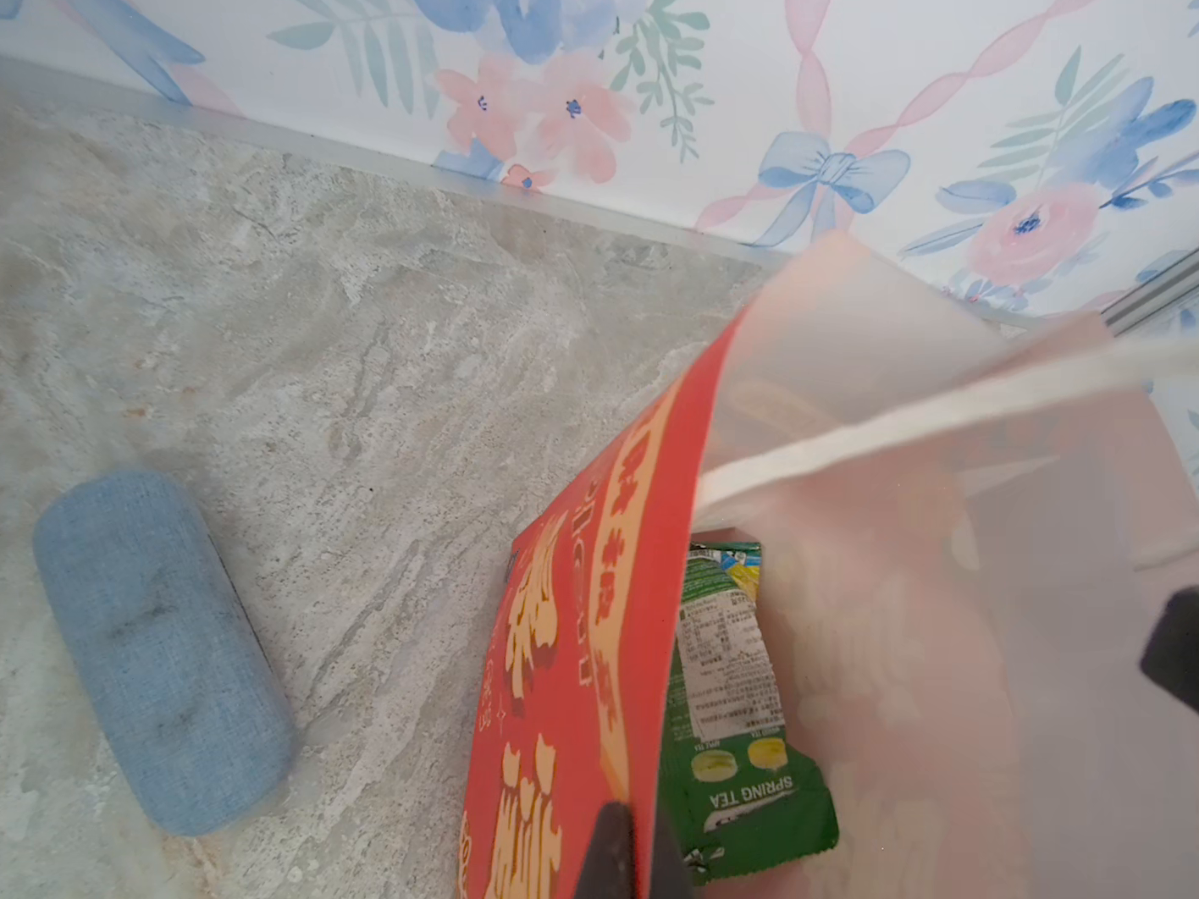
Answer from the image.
Tell me how far into the scene the blue fabric case near <157, 644> sits, measured from the camera. In cm, please. Answer: That's 24.4 centimetres.
Measure longest side of the blue fabric case near <157, 644>. In cm, please. Answer: Around 15.8 centimetres long.
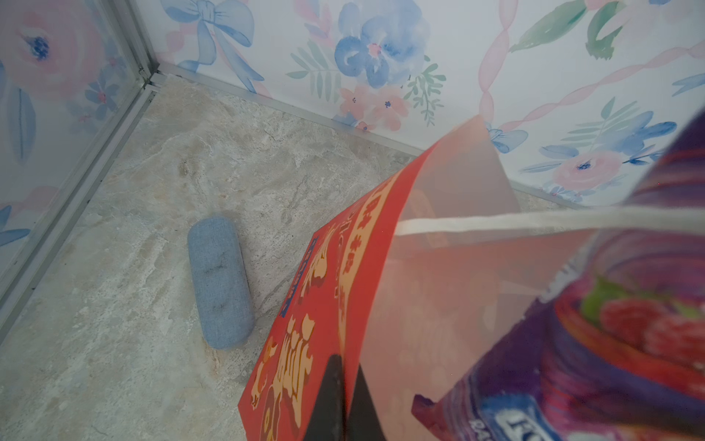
Tell me how far into the scene the blue-grey case near <219, 282> sits, measured from the camera. In cm, please. Answer: That's 30.6 centimetres.
Measure longest side of the blue-grey case near <219, 282>. In cm, please. Answer: Around 15.9 centimetres long.
